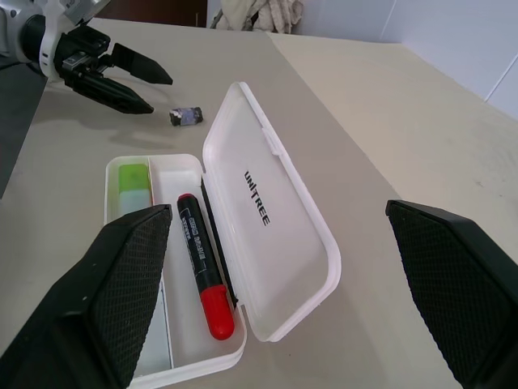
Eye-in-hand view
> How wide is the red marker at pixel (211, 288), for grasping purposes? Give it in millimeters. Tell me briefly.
About 17 mm.
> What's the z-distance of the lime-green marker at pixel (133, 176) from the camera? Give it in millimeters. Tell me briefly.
Roughly 289 mm.
